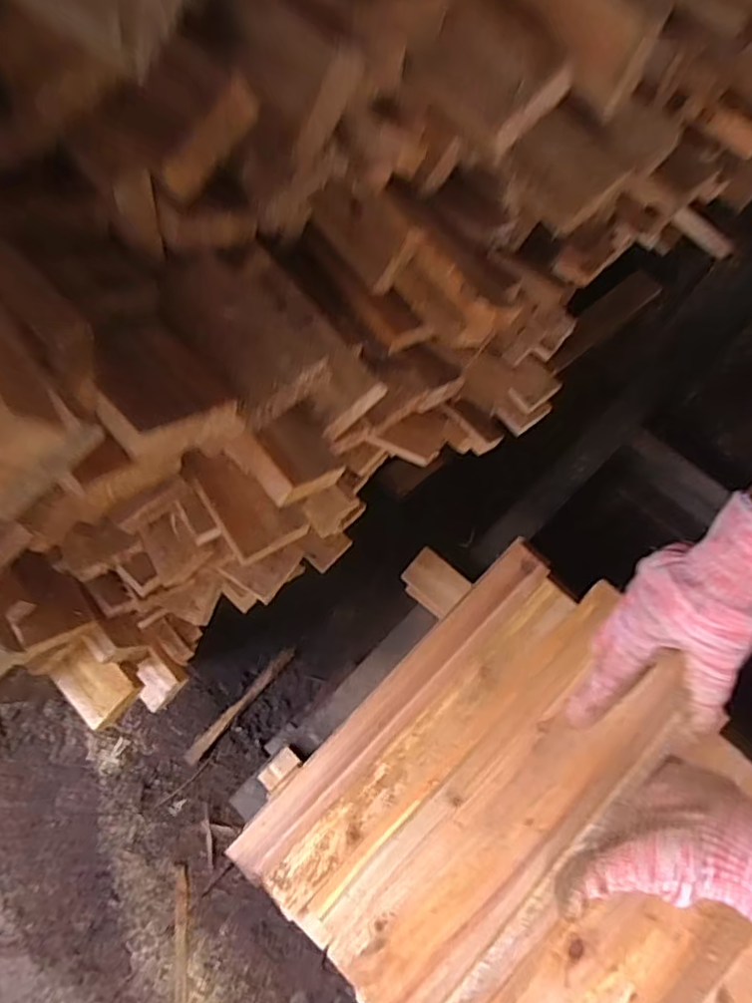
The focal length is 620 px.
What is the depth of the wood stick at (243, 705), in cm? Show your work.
Endpoints: (291, 648), (186, 763)
Actual size ≈ 22.6 cm
Apparent size = √((291 − 186)² + (763 − 648)²) = 156 px
Distance from the camera = focal length × actual size ÷ apparent size = 620 × 22.6 ÷ 156 = 89.8 cm
